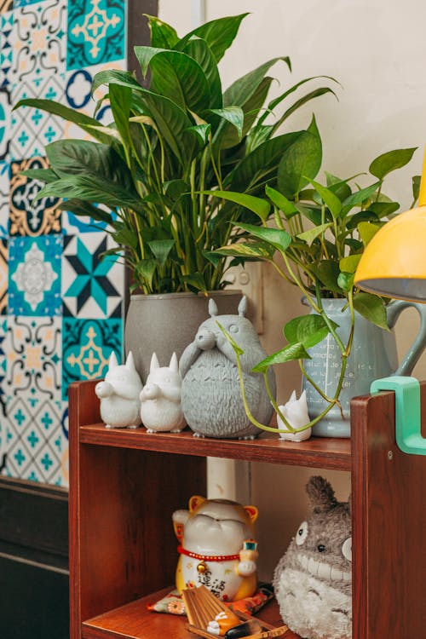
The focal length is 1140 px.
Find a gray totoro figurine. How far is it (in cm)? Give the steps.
Location: (222, 378)
Edge pixels: (212, 300), (224, 436)
Size in pixels = sqrt((224 - 212)^2 + (436 - 300)^2) = 137 px
Physical size ≈ 16.6 cm
Depth = focal length * physical size / size in pixels = 1140 * 16.6 / 137 = 138.1 cm
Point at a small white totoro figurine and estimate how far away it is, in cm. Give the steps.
Location: (162, 398)
Edge pixels: (154, 353), (161, 431)
Size in pixels = sqrt((161 - 154)^2 + (431 - 353)^2) = 78 px
Physical size ≈ 9.9 cm
Depth = focal length * physical size / size in pixels = 1140 * 9.9 / 78 = 144.7 cm
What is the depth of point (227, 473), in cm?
170.5
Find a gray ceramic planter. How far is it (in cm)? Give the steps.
Location: (169, 324)
Edge pixels: (125, 346), (239, 290)
Size in pixels = sqrt((239 - 125)^2 + (346 - 290)^2) = 127 px
Physical size ≈ 16.6 cm
Depth = focal length * physical size / size in pixels = 1140 * 16.6 / 127 = 149.0 cm
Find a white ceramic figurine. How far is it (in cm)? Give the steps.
Location: (120, 394)
Edge pixels: (114, 353), (119, 428)
Size in pixels = sqrt((119 - 114)^2 + (428 - 353)^2) = 75 px
Physical size ≈ 9.7 cm
Depth = focal length * physical size / size in pixels = 1140 * 9.7 / 75 = 147.4 cm
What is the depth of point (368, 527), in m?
1.245
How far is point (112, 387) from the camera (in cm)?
145.0
